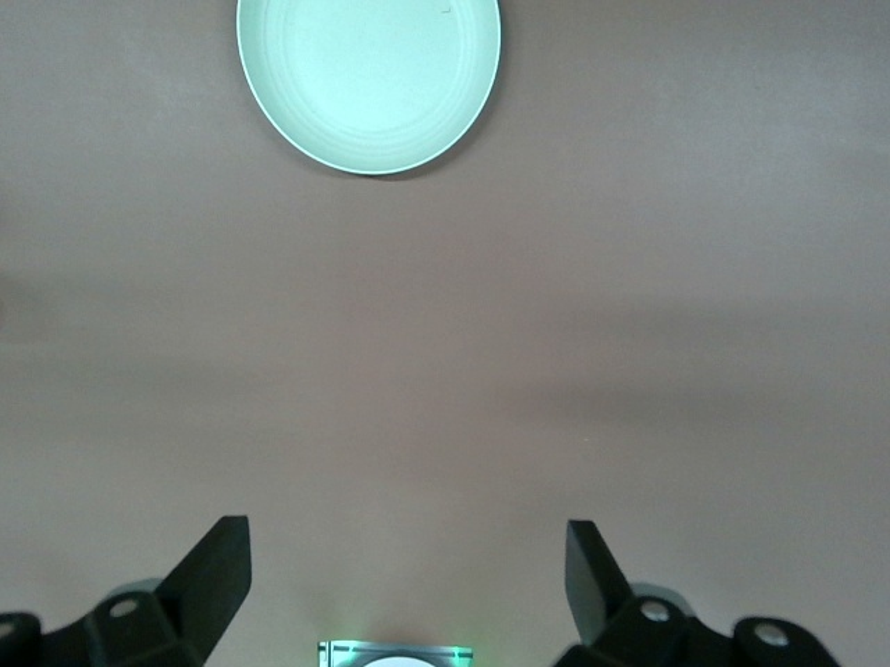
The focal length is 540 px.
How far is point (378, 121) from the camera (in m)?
0.49
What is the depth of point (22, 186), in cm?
51.7
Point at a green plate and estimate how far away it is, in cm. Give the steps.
Pixel: (370, 77)
Opposite edges: (249, 88), (492, 88)
Span in pixels = 492 − 249 = 243 px
True span ≈ 21.4 cm
Depth = focal length × true span / span in pixels = 540 × 21.4 / 243 = 47.6 cm
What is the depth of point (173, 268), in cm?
53.8
